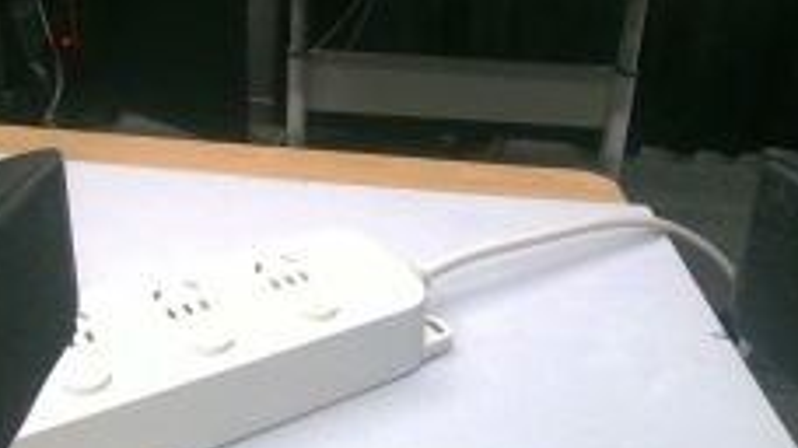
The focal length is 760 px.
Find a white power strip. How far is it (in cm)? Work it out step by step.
Location: (211, 355)
Edges: (150, 291), (209, 445)
Span in pixels = √((209 − 150)² + (445 − 291)²) = 165 px
Actual span ≈ 5.9 cm
Depth = focal length × actual span / span in pixels = 760 × 5.9 / 165 = 27.2 cm
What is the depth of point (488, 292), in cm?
35.1
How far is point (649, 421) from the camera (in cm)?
27.3
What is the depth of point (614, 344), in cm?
31.7
